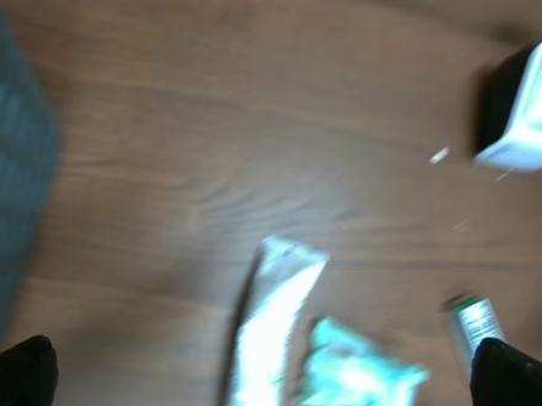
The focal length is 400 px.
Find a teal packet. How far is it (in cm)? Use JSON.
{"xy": [357, 382], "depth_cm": 37.2}
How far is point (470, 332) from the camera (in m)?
0.423
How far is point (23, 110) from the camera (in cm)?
26.1
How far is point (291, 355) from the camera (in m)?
0.406
